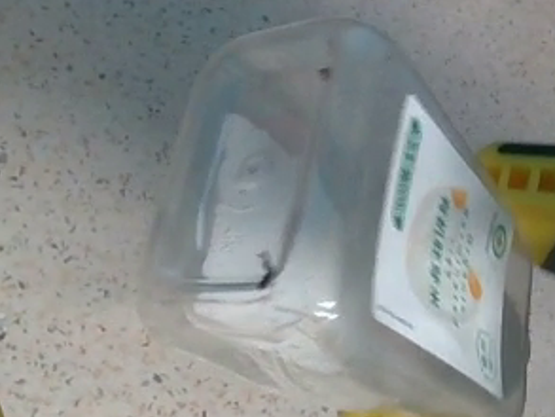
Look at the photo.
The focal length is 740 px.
### Where along the depth axis is the point at (186, 4), counting from the camera? (Unit: centimetres) Format: JSON
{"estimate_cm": 39.5}

### Check: the point at (196, 61) nearer than 60 cm to camera? Format: JSON
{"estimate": true}

### Which is closer: the point at (40, 395), the point at (508, 179)? Format: JSON
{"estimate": "point at (508, 179)"}

### Along the viewing direction, how far away is the point at (345, 385)? (Unit: centimetres) Format: JSON
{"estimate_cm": 18.9}

